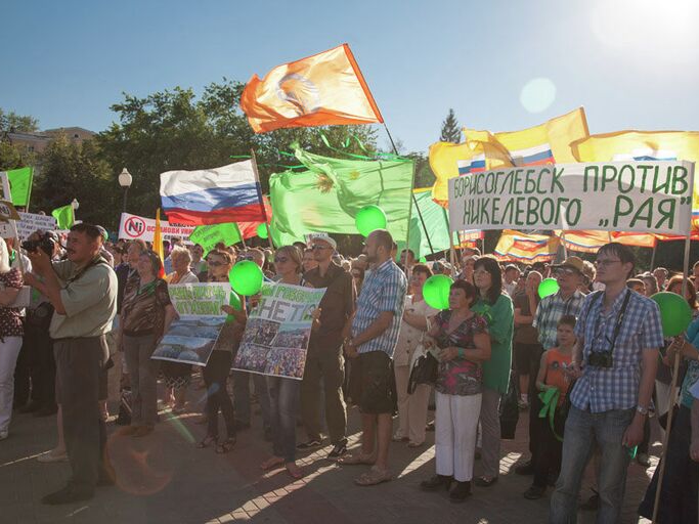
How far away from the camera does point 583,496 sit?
5.30m

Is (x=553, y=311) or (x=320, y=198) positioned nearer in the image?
(x=553, y=311)

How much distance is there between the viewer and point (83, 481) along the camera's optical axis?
15.8 ft

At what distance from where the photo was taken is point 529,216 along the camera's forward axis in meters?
5.90

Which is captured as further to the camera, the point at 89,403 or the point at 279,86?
the point at 279,86

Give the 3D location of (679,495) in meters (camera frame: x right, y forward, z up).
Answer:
(2.17, 4.13, -1.54)

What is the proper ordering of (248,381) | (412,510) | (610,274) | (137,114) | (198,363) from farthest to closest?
1. (137,114)
2. (248,381)
3. (198,363)
4. (412,510)
5. (610,274)

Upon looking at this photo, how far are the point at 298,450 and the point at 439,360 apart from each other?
207 centimetres

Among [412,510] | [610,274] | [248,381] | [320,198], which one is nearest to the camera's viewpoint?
[610,274]

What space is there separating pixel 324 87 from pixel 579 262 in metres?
3.74

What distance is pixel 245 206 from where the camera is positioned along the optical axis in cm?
855

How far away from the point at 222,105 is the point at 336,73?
36.4 metres

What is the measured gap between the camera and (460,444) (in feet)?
16.4

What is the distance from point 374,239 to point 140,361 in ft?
9.83

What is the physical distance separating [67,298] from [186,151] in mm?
36352

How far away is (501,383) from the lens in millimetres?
5340

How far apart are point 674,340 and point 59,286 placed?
436cm

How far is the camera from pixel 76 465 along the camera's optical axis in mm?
4809

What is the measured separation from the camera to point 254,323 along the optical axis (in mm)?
5742

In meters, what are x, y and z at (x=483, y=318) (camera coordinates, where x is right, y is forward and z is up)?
(1.09, 5.07, -0.46)

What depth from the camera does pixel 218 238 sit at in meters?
12.3

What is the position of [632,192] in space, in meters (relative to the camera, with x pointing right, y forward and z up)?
(2.40, 5.31, 0.58)

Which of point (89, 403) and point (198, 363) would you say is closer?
point (89, 403)
